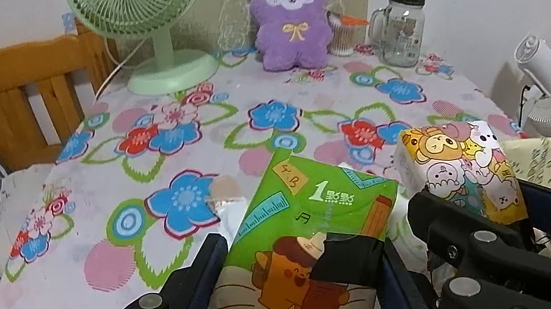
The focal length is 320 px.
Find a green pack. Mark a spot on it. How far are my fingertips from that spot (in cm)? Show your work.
Where the fingertips would meet: pixel (295, 241), depth ≈ 13.1 cm
Green pack: pixel (294, 279), depth ≈ 9.5 cm
Ahead = object depth - fingertip depth = 9.5 - 13.1 = -3.6 cm
Right of the fingertips ≈ 0.0 cm
Down from the fingertips ≈ 0.3 cm
Distance = √(ahead² + right² + down²) = √((-3.6)² + 0.0² + 0.3²) = 3.6 cm
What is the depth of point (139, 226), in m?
0.281
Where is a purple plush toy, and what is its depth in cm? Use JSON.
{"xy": [288, 2], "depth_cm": 51.1}
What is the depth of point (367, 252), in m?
0.101
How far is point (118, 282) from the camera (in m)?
0.231
